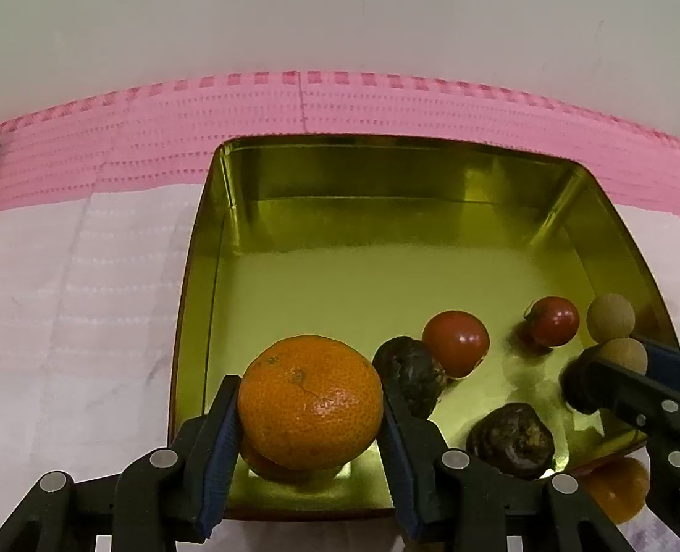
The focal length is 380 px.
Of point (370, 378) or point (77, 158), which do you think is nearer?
point (370, 378)

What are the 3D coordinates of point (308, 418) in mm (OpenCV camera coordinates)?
(-7, 35, 89)

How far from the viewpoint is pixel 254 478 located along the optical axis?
5.51 inches

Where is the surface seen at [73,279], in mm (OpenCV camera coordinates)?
(-155, 1, 183)

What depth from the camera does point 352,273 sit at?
202 mm

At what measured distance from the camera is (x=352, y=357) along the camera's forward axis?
0.104 metres

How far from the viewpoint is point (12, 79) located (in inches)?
9.82

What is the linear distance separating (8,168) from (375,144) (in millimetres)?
328

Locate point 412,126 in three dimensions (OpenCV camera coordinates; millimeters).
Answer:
(62, -123, 292)

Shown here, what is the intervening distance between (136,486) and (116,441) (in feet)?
0.337

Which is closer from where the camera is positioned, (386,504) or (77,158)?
(386,504)

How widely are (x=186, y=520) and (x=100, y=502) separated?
2.1 cm

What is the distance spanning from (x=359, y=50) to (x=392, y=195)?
0.600ft

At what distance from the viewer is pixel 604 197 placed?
194mm

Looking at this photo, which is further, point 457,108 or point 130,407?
point 457,108

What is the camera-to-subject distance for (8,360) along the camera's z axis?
0.148 metres

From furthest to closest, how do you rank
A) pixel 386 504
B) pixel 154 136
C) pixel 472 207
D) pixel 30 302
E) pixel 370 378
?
pixel 154 136 > pixel 472 207 > pixel 30 302 > pixel 386 504 > pixel 370 378

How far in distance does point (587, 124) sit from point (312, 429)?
437 millimetres

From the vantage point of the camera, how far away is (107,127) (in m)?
0.271

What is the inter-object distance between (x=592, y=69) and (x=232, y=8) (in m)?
0.395

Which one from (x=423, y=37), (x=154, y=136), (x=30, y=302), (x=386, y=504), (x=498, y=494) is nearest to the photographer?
(x=498, y=494)

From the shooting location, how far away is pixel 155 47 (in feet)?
0.916

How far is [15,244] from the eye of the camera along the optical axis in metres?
0.193
